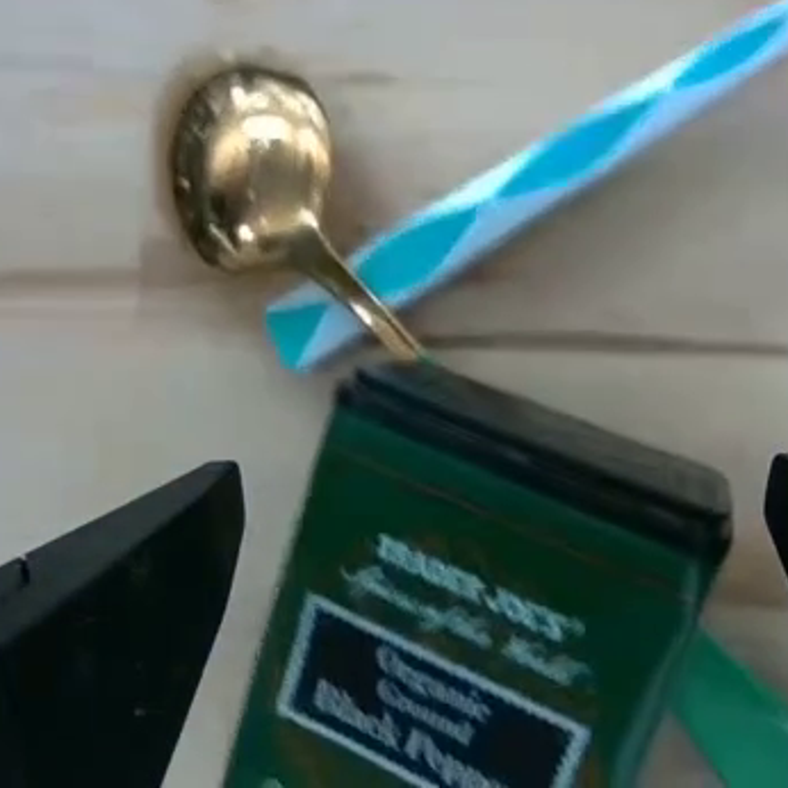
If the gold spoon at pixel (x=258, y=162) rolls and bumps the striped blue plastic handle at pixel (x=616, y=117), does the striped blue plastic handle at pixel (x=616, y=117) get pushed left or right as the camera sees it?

Right.

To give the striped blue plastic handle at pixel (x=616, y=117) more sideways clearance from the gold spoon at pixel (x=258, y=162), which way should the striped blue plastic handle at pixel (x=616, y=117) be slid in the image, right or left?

Right.

